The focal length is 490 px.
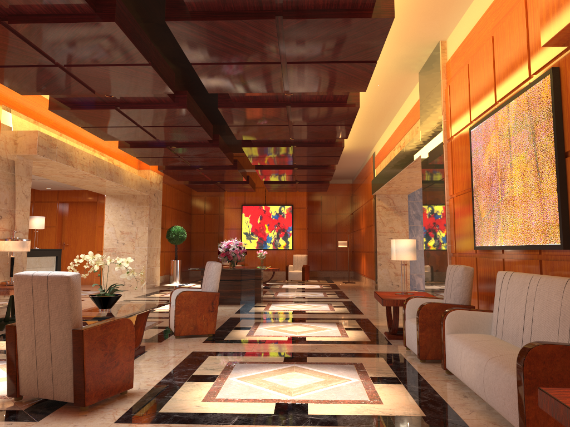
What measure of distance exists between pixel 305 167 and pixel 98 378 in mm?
10107

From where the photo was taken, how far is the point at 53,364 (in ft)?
11.5

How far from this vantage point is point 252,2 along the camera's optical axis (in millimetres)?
4515

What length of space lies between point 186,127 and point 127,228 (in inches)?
267

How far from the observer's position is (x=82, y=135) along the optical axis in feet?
35.8

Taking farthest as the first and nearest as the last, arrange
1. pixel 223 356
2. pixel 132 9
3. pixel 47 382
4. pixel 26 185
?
pixel 26 185 > pixel 132 9 > pixel 223 356 > pixel 47 382

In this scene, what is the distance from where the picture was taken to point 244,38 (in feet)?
16.6

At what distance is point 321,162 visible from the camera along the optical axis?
12192mm

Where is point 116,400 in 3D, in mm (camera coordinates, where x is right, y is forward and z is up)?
(-1265, 3692, -1550)

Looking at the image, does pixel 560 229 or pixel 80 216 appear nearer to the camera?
pixel 560 229

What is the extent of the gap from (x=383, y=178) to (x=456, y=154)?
5.70 meters

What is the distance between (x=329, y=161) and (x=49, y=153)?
620 cm

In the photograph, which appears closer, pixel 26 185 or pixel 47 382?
pixel 47 382

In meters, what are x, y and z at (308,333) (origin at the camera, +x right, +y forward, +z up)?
(0.32, 6.70, -1.90)

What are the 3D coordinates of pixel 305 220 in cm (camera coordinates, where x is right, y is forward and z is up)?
(78, 1897, -103)

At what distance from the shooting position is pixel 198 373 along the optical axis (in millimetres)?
4493

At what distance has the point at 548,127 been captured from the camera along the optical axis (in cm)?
401

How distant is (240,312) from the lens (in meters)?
8.90

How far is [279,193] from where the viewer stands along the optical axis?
1912cm

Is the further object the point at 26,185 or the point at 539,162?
the point at 26,185

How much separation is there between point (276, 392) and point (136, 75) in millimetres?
4184

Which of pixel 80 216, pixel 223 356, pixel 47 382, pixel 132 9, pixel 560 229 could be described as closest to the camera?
pixel 47 382

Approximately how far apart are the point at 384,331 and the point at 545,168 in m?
3.63
